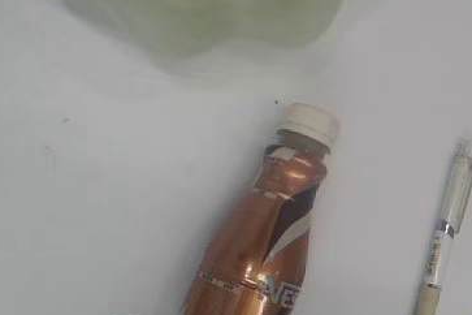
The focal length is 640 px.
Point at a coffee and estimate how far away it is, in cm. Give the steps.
Position in the image: (254, 284)
Endpoints: (215, 233), (305, 271)
Size in pixels = √((305 - 215)² + (271 - 233)²) = 98 px
True size ≈ 5.3 cm
Depth = focal length × true size / size in pixels = 640 × 5.3 / 98 = 34.6 cm
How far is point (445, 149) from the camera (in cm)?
40.8
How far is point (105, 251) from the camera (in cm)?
37.4
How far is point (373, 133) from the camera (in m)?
0.40
